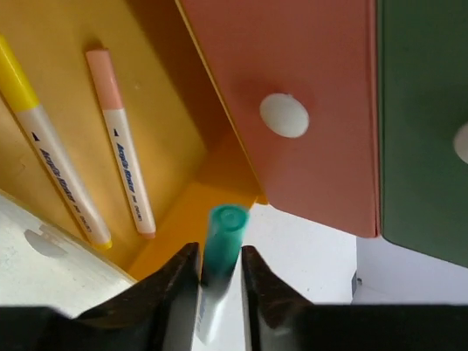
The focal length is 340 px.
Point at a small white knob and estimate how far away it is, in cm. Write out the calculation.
Position in the image: (284, 113)
Opposite edges: (266, 96), (303, 133)
Span in pixels = √((303 − 266)² + (133 − 96)²) = 52 px
Actual span ≈ 2.1 cm
Depth = focal length × actual span / span in pixels = 340 × 2.1 / 52 = 13.7 cm
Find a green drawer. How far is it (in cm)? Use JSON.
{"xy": [449, 52], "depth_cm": 9.2}
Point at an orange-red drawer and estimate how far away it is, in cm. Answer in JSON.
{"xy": [305, 50], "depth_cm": 11.6}
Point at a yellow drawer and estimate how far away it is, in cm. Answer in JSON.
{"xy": [195, 163], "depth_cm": 26.7}
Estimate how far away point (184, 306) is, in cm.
11.4
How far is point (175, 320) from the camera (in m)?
0.096
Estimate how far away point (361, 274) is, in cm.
97.3
